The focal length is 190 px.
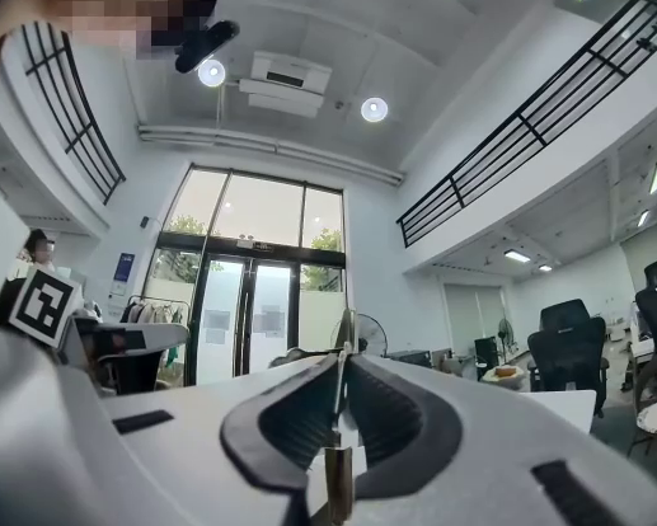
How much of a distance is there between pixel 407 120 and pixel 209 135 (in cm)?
448.6

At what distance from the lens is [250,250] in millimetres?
3195

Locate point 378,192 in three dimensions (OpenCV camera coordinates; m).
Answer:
(1.185, -1.717, 4.324)

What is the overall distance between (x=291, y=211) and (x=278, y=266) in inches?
49.01

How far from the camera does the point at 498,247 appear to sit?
292.9 centimetres

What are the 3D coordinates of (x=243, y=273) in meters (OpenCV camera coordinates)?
(-1.427, 0.182, 3.068)

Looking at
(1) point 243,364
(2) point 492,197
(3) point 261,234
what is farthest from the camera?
(3) point 261,234

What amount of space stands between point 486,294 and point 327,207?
5.162 m

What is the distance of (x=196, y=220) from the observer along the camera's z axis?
3.109 meters

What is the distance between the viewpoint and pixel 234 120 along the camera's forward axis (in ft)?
12.284

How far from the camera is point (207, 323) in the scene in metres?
2.608

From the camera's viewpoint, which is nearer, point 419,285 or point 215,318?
point 215,318

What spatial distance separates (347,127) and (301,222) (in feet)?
9.016

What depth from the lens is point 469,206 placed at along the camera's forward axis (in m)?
2.249

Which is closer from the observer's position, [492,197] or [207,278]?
[492,197]

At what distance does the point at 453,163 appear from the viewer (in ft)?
8.775

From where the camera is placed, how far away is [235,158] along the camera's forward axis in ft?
11.460

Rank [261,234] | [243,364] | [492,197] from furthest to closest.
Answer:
[261,234]
[243,364]
[492,197]

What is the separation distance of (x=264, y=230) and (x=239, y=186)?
1223 mm

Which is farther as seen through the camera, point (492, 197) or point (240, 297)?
point (240, 297)

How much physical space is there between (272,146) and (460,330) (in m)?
5.818

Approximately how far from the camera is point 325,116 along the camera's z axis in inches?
151.35

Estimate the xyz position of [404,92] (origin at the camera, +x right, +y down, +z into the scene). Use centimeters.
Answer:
(161.3, -381.5, 313.2)
